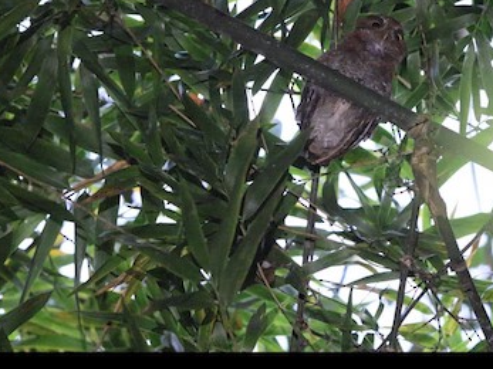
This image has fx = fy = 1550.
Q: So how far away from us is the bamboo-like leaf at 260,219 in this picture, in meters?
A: About 1.836 meters
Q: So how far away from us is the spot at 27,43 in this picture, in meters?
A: About 2.019 meters
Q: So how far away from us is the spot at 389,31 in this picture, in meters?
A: About 2.380 meters
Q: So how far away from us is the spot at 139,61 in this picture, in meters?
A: About 2.129 meters
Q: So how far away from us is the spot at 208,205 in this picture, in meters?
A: About 1.960 meters
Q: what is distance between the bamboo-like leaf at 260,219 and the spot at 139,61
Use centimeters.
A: About 39.9 centimeters
